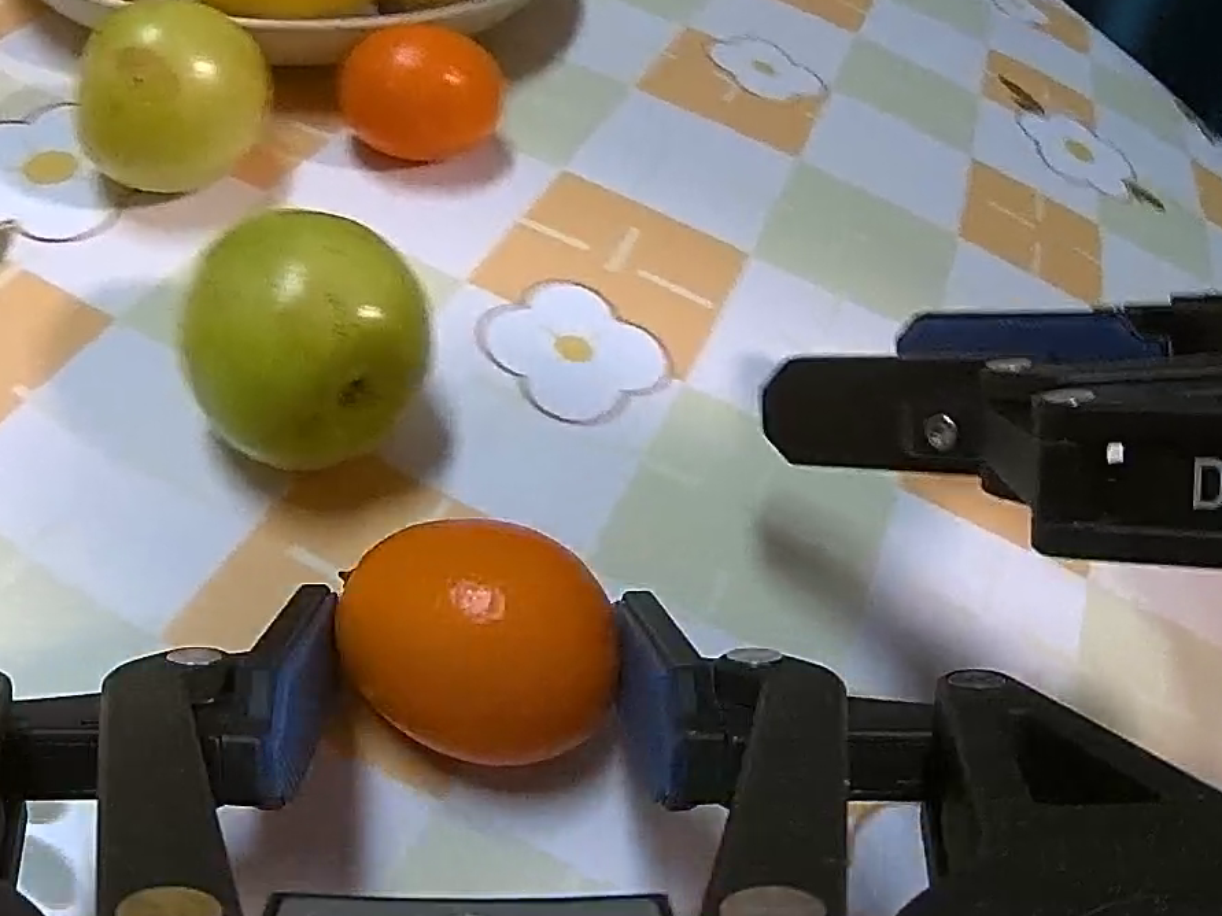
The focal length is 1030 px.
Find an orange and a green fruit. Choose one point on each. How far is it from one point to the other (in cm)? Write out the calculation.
Orange: at (475, 632), depth ~ 14.0 cm
Green fruit: at (306, 324), depth ~ 17.0 cm
Difference across the image ~ 5.2 cm
Depth difference = 17.0 - 14.0 = 3.0 cm
Straight-line distance = sqrt(difference across the image**2 + depth difference**2) = sqrt(5.2**2 + 3.0**2) = 6.0 cm
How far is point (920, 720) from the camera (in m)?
0.10
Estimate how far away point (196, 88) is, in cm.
21.5
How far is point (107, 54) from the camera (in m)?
0.21
